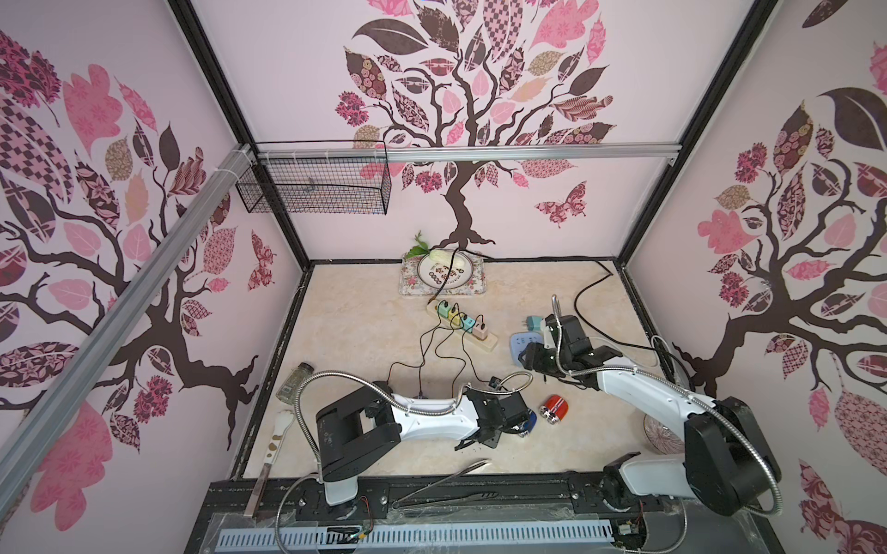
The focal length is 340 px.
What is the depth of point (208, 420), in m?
0.619
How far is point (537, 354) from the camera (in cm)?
79.5
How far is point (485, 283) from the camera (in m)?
1.155
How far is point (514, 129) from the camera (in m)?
0.920
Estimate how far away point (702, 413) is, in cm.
45.5
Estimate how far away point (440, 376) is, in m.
0.952
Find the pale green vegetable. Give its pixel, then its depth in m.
(440, 256), 1.183 m
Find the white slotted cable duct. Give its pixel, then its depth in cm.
(555, 529), 71.9 cm
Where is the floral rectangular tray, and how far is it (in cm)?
(410, 283), 115.9 cm
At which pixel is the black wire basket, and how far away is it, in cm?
(362, 186), 80.9 cm
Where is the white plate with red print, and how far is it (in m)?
(461, 272), 1.183 m
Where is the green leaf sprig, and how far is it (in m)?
(422, 249), 1.207 m
